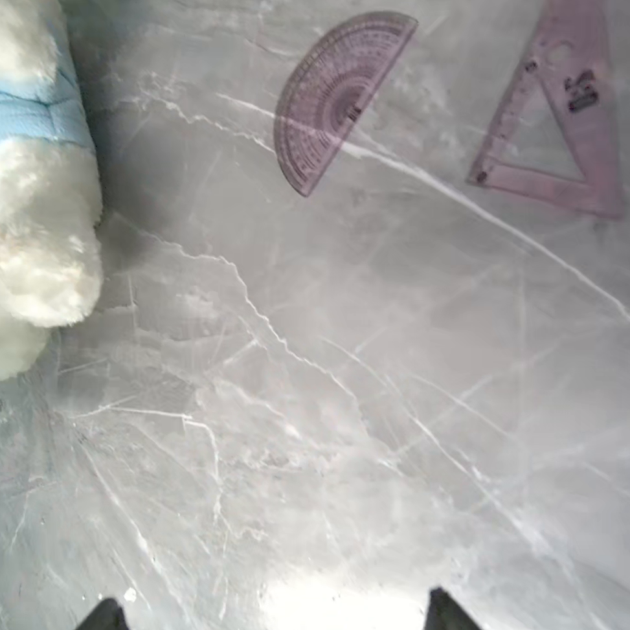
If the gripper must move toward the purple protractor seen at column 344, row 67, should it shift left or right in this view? right
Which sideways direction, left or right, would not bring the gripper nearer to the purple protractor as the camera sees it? left
